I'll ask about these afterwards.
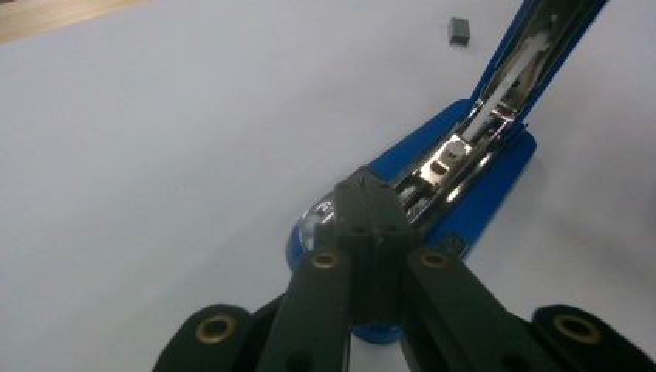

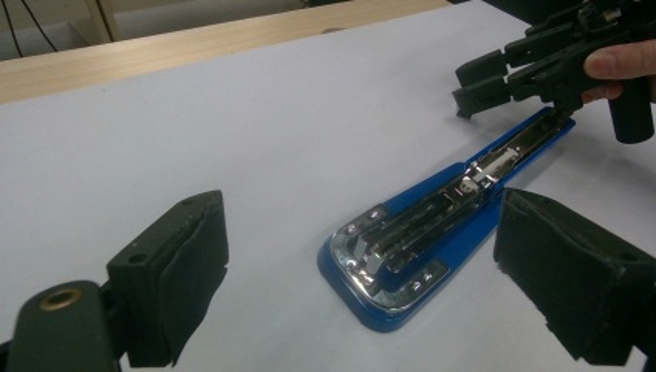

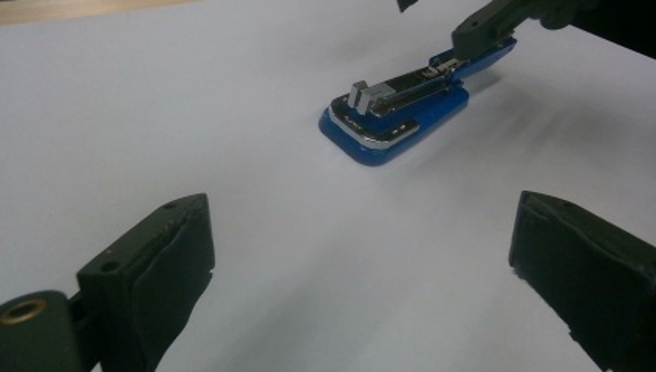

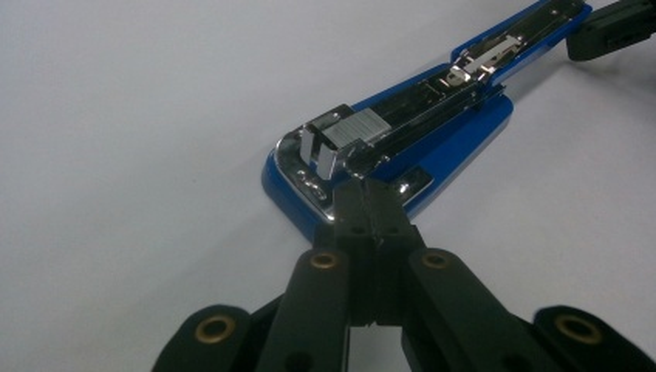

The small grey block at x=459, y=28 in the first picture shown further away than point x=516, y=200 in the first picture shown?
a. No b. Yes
b
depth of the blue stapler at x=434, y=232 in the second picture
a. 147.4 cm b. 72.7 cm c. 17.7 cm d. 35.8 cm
c
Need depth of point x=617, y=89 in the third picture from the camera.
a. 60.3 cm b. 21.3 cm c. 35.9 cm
c
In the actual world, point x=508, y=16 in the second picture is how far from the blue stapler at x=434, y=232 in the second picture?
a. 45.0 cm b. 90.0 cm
a
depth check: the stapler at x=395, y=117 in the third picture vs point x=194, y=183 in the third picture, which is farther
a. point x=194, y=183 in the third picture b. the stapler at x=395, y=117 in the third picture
b
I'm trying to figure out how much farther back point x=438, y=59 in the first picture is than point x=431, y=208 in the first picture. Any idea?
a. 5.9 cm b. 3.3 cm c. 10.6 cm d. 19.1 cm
c
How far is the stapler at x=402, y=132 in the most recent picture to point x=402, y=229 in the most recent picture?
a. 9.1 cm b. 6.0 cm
b
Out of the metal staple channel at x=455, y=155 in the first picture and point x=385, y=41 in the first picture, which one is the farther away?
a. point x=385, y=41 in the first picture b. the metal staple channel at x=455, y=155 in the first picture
a
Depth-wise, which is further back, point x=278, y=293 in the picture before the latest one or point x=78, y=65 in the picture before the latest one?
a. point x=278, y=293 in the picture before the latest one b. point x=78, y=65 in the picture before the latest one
b
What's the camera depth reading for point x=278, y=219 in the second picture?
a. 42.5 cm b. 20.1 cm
b
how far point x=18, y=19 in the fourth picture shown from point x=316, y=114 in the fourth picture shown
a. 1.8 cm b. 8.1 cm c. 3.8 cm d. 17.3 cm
d
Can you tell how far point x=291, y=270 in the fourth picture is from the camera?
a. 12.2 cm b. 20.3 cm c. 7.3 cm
a
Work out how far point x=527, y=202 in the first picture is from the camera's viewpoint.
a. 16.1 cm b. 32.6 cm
a
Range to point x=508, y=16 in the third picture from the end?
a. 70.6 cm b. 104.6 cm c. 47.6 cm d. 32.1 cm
c
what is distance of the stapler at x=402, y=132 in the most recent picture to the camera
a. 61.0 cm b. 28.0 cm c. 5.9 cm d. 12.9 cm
d
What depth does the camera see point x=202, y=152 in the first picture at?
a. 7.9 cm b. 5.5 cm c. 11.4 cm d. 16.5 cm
d
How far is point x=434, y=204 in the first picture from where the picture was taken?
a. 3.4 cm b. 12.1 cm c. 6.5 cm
b
